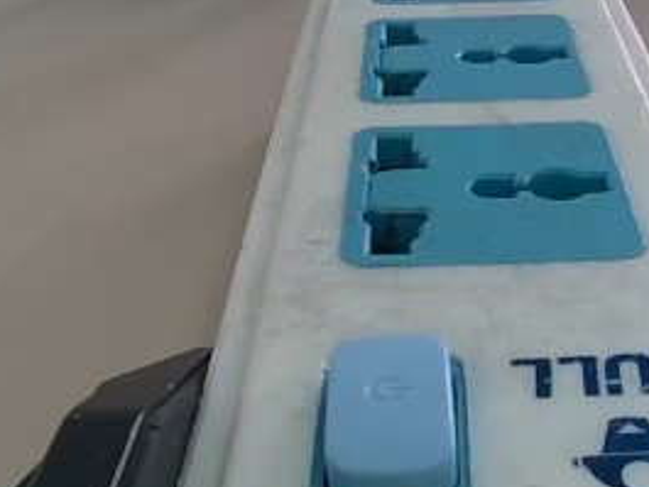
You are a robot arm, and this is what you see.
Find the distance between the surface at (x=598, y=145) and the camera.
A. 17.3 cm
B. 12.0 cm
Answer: B
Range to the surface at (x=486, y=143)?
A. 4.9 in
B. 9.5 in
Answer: A
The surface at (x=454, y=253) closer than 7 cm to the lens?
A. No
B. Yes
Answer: A
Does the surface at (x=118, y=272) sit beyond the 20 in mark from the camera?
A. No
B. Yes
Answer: A
